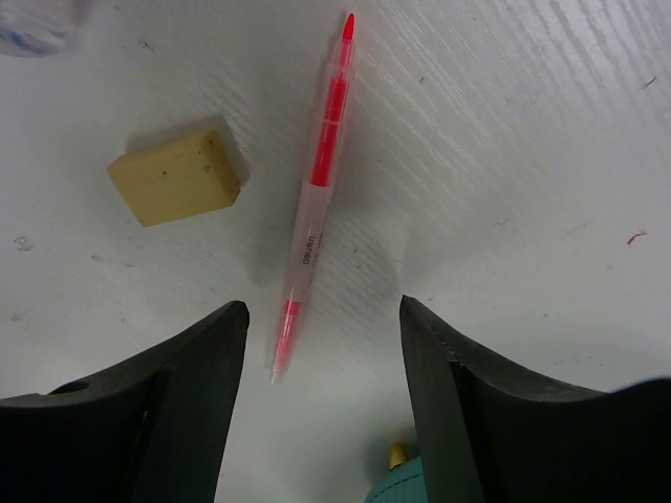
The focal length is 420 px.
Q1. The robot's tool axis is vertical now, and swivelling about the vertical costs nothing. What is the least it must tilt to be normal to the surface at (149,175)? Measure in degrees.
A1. 7°

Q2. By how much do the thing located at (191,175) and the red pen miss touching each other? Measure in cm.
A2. 1.9 cm

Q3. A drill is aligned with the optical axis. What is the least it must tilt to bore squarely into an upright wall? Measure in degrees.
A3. 54°

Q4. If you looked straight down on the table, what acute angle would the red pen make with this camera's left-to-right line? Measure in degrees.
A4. 78°

